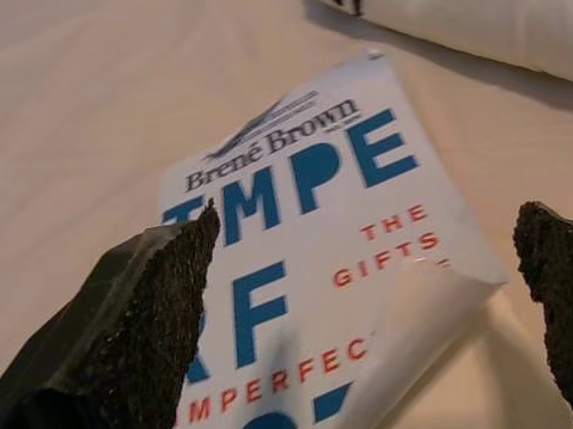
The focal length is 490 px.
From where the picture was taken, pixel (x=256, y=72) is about 31 centimeters away.
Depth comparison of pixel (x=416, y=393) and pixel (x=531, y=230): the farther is pixel (x=416, y=393).
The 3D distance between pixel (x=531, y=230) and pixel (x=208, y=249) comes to 7 centimeters.
